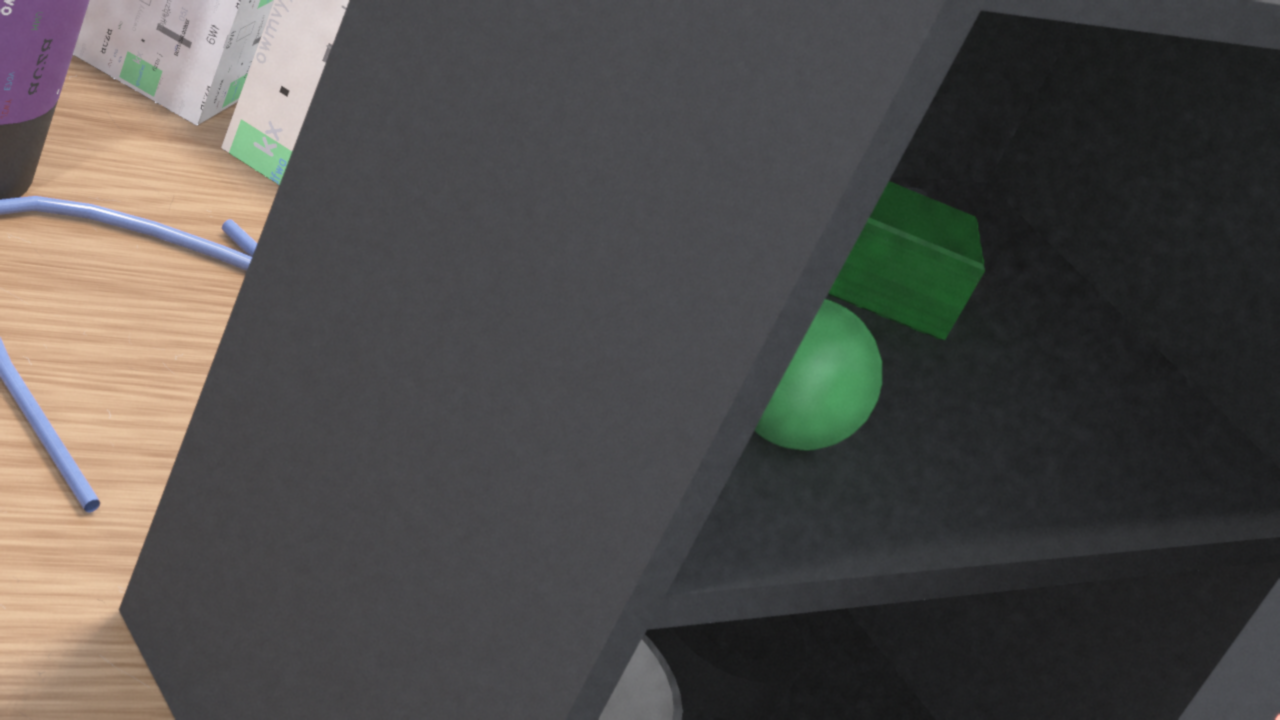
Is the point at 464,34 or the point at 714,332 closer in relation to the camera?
the point at 714,332

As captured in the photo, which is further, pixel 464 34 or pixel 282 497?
pixel 282 497

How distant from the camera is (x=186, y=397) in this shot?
0.819 meters

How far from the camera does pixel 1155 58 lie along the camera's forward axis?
0.744 m

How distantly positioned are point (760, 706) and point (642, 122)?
1.051ft

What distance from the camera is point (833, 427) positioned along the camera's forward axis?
57.8 cm

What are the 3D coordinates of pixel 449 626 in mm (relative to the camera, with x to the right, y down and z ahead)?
(-48, 67, 569)

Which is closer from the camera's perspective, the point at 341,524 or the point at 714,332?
the point at 714,332

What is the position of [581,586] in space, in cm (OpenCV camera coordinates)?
(-1.4, 5.3, 52.6)

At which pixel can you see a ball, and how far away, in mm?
(825, 384), 571 mm

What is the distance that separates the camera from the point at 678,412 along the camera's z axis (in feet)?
1.635

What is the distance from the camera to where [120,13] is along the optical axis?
3.185 ft

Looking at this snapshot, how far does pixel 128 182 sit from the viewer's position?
36.29 inches

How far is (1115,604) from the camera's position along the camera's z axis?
75.8cm

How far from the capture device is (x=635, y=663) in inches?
28.75

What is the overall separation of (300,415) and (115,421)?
189mm

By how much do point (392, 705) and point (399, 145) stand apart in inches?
5.74

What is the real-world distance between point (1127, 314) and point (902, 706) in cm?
17.0
